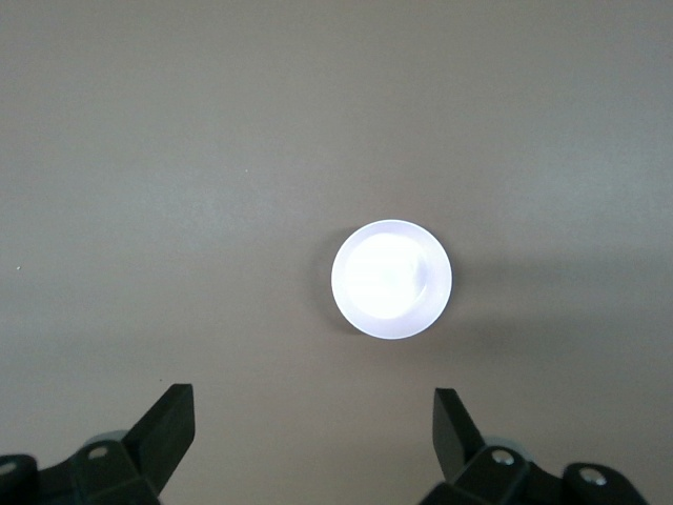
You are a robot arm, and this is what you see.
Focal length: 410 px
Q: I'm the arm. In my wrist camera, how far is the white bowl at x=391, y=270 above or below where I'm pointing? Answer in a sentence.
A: I'd say 2.2 cm up.
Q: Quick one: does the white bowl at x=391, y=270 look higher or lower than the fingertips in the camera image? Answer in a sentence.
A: The white bowl at x=391, y=270 is higher in the camera image.
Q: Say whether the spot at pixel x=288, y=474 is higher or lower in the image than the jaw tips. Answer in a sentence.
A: The spot at pixel x=288, y=474 is lower in the image.
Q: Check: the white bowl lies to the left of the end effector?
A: no
